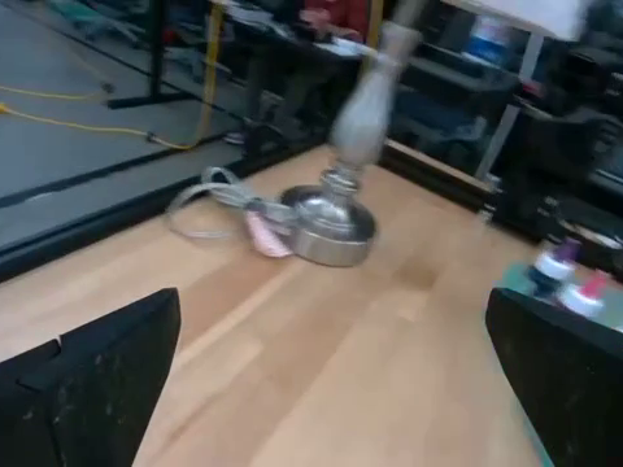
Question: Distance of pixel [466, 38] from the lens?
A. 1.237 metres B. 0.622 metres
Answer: A

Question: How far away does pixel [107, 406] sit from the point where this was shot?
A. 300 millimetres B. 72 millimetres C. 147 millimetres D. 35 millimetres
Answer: B

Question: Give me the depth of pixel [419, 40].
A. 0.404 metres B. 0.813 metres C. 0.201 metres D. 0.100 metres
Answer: A

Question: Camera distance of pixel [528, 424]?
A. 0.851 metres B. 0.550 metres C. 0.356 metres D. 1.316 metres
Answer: C

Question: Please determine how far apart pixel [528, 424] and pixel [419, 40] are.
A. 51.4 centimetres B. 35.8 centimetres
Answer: B

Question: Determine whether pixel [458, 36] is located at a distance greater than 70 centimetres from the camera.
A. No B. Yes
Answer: B

